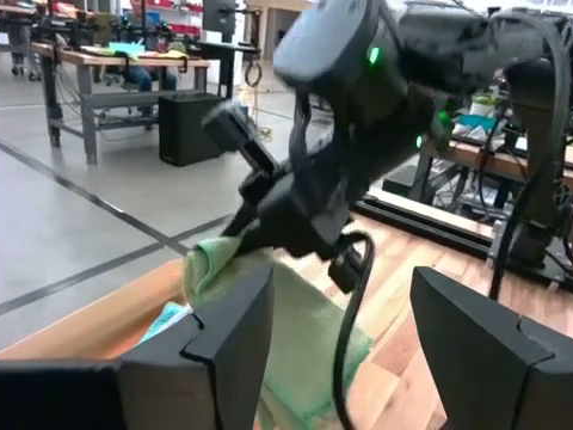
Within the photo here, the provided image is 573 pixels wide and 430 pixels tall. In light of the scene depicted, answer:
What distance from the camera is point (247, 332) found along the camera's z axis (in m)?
0.076

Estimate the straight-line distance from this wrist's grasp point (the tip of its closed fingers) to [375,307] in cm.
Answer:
45.7

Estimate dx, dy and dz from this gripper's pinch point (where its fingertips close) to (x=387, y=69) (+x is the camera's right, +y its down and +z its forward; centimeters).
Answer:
(4.1, -10.5, 11.3)

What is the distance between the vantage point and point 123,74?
3605 mm

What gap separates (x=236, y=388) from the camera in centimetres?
7.1

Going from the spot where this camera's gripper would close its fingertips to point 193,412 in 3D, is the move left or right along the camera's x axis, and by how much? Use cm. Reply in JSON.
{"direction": "left", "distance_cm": 3.0}

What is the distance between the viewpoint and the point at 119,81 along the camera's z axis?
3687 millimetres

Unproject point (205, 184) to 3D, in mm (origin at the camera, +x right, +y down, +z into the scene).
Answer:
(-648, -247, 3203)

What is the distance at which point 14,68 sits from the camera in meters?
5.616

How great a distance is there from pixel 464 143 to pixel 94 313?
162.8 cm

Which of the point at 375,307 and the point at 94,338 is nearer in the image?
the point at 94,338

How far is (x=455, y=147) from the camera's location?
161.9 cm

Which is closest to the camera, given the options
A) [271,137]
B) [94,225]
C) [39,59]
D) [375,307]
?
[375,307]

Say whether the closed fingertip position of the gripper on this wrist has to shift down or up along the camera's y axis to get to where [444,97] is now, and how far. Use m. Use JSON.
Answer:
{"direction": "up", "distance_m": 0.092}

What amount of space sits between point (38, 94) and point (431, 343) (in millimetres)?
5896

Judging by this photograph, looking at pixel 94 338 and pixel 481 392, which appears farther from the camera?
pixel 94 338

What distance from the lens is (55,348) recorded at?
364 millimetres

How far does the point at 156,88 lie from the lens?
394.7 centimetres

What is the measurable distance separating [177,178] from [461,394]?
3320 mm

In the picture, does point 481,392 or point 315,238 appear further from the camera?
point 315,238

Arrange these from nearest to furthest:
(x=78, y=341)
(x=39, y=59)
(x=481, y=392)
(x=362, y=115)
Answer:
(x=481, y=392) → (x=362, y=115) → (x=78, y=341) → (x=39, y=59)

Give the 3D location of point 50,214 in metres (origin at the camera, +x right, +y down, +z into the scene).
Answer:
(-1.446, -0.003, 2.472)

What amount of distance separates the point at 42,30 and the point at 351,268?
12.648ft

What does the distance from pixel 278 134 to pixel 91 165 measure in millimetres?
2071

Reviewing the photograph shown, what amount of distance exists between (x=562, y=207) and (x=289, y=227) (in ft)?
1.905

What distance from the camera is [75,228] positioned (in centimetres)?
235.4

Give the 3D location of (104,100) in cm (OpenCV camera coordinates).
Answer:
(-149.1, -93.9, 328.6)
